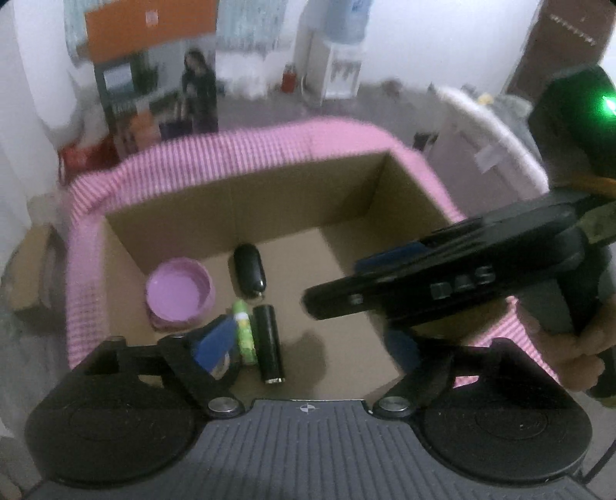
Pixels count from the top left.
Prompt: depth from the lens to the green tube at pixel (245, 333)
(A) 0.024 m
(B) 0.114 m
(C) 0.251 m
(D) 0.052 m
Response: C

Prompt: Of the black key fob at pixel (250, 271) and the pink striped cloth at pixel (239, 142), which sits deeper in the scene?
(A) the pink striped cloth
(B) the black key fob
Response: A

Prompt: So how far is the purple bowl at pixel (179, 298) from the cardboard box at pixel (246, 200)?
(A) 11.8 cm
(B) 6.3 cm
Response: A

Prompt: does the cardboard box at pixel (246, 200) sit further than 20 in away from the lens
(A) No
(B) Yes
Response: A

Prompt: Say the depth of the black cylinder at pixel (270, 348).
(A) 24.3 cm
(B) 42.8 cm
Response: A

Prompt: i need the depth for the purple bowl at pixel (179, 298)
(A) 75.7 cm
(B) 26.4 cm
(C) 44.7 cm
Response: B

